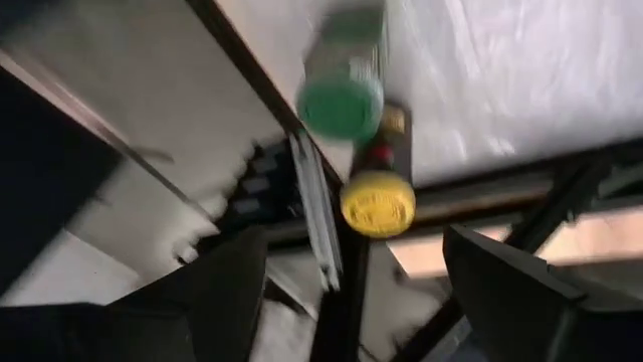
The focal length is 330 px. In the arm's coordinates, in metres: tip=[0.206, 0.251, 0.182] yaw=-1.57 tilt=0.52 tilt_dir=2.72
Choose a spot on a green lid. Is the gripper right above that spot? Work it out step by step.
Green lid: at (338, 102)
Where the gripper would land: (388, 88)
Error right in the image ~ -0.024 m
Error up in the image ~ -0.003 m
Image right, in the arm's axes = (cos(yaw), sin(yaw)) = (cos(-1.57), sin(-1.57)) = (0.001, -1.000)
Image up, in the arm's axes = (-sin(yaw), cos(yaw)) = (1.000, 0.001)
Move = error right * image right + error up * image up = -0.024 * (0.001, -1.000) + (-0.003) * (1.000, 0.001) = (-0.003, 0.024) m
Goal = tip + move = (0.206, 0.251) + (-0.003, 0.024) = (0.203, 0.275) m
Distance to move = sqrt((-0.003)**2 + 0.024**2) = 0.024 m
Lined up (within 0.02 m)? 0.024 >= 0.02, so no
